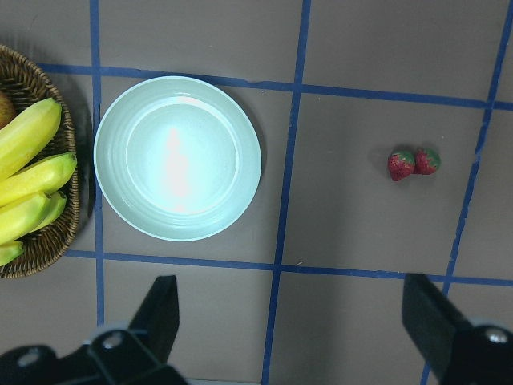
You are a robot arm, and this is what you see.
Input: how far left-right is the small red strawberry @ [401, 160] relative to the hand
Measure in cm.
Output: 14.8 centimetres to the right or so.
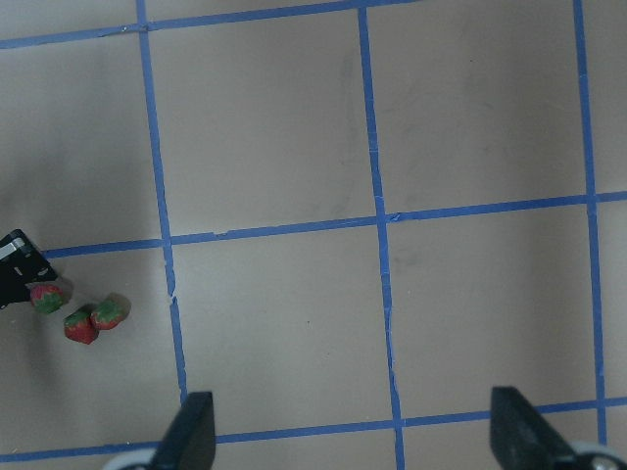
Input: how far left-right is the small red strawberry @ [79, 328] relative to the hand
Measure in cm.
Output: 27.3 centimetres to the left or so.
